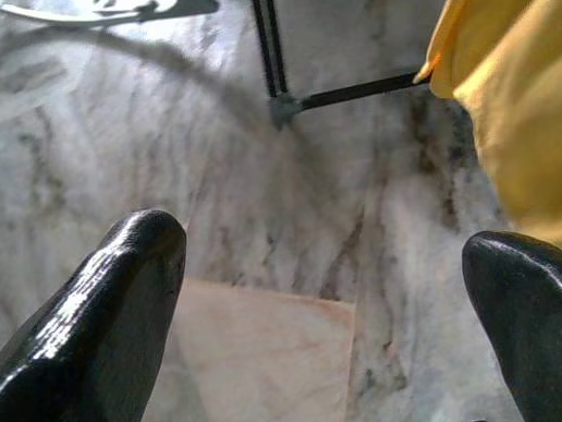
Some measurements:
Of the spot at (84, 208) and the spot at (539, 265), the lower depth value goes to the spot at (539, 265).
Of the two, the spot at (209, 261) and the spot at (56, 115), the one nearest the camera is the spot at (209, 261).
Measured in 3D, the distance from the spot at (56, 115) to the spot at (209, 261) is 43.1 cm.
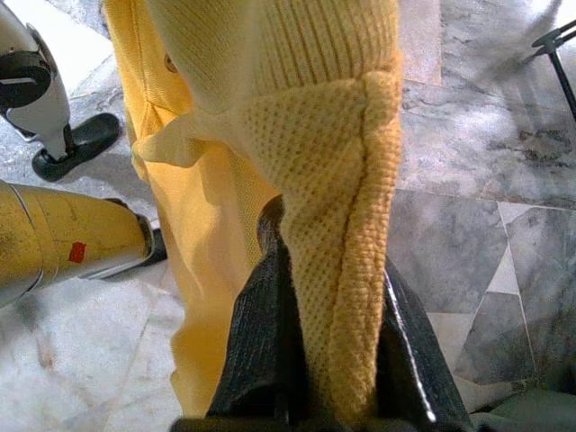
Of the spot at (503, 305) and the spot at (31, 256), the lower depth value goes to the spot at (31, 256).
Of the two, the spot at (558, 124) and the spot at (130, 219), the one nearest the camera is the spot at (130, 219).
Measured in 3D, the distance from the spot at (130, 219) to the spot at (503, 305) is 93.8 cm.
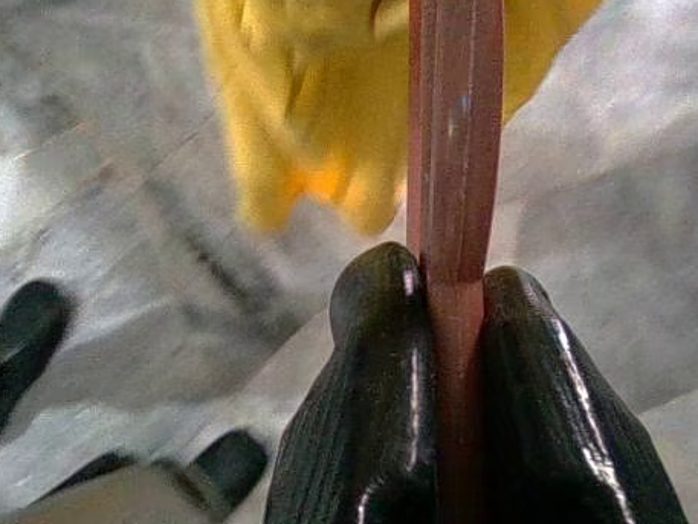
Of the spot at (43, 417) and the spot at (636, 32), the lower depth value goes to the spot at (43, 417).
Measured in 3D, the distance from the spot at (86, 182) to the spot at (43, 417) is 25.9 cm.
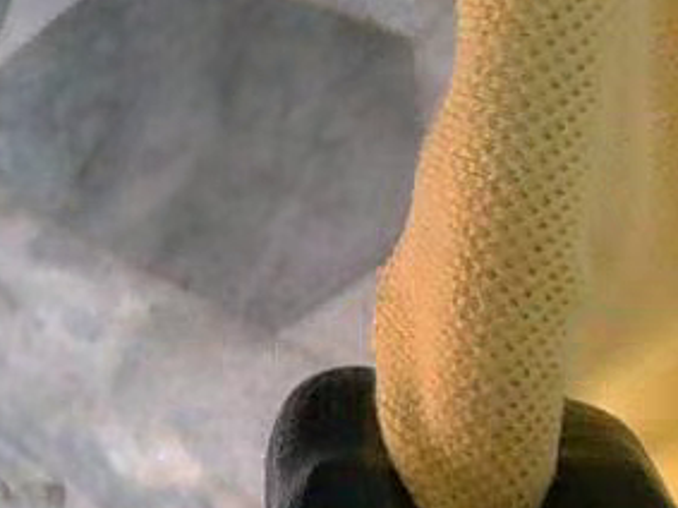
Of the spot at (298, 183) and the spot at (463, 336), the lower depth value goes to the spot at (463, 336).
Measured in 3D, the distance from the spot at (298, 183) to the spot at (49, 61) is 32.1 cm.
